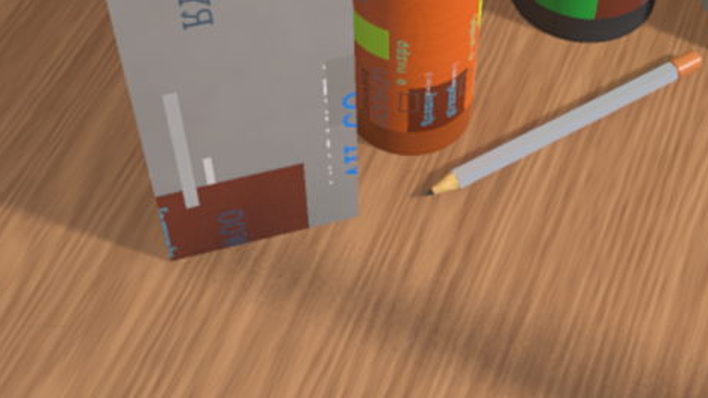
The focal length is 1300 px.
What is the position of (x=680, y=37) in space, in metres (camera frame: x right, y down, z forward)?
(0.137, -0.068, 0.540)

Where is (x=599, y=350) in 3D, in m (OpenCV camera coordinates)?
(0.087, 0.053, 0.456)

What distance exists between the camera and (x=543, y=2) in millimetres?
529

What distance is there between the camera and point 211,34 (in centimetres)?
39.0

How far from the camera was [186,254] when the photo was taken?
18.87 inches

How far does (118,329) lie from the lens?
465mm

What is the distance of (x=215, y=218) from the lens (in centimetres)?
46.6

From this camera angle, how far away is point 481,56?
1.756ft

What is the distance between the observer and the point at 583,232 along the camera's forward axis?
1.589 ft

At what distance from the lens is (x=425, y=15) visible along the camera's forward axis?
1.449 ft

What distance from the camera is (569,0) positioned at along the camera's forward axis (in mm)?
520
